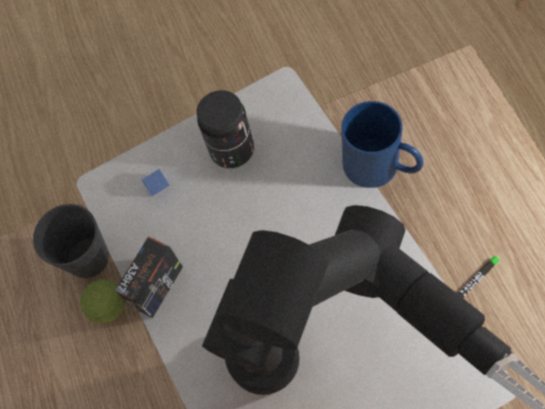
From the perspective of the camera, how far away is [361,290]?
825 mm

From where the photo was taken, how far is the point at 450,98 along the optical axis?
43.97 inches

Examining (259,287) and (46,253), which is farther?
(46,253)

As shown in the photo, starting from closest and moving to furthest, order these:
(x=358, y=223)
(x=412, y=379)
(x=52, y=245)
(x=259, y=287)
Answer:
(x=259, y=287) → (x=358, y=223) → (x=412, y=379) → (x=52, y=245)

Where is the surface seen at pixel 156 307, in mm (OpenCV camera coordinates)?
(-159, 142, 1023)

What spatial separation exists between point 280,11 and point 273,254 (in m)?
1.636

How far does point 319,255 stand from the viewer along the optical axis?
62.8 cm

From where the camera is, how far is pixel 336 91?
2.014m

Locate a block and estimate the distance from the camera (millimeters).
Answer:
[155, 182], 1083 millimeters

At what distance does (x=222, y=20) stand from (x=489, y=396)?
1.490 m

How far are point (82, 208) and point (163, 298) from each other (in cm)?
16.6

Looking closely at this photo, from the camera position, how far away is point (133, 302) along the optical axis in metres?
0.971

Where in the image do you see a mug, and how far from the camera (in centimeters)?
[374,136], 108.8 centimeters

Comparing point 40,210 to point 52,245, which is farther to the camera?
point 40,210

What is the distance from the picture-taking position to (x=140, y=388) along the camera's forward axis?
3.247 feet

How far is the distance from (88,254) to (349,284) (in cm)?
39.8

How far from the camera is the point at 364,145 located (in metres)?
1.095

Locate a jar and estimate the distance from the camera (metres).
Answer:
[225,129], 1.000 metres

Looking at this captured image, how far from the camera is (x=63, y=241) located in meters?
1.055

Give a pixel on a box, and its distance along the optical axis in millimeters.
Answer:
[149, 277], 961 millimeters

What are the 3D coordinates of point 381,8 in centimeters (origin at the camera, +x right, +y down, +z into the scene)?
(30.5, -55.1, 210.7)
